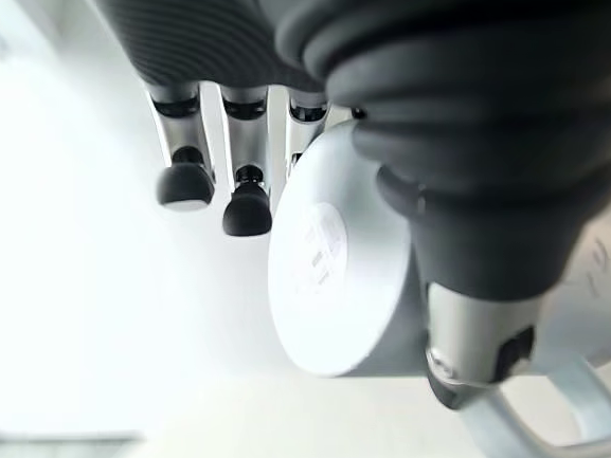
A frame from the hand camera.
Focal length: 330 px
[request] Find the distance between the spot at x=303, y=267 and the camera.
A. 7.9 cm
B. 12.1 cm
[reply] B. 12.1 cm
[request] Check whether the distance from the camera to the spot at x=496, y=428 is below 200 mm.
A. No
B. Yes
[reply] B. Yes
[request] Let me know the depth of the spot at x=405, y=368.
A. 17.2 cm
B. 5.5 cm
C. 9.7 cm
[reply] C. 9.7 cm
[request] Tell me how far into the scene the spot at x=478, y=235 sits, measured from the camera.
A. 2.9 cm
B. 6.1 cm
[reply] B. 6.1 cm
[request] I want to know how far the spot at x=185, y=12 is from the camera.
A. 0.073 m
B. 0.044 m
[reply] A. 0.073 m
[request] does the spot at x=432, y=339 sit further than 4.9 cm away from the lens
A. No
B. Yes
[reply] B. Yes
